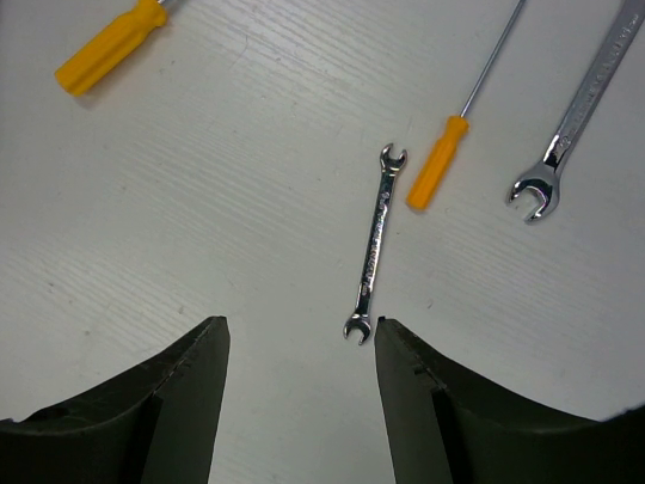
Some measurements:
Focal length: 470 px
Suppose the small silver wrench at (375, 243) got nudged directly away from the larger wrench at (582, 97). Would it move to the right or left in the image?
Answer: left
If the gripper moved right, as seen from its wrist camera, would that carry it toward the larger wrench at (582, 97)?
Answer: yes
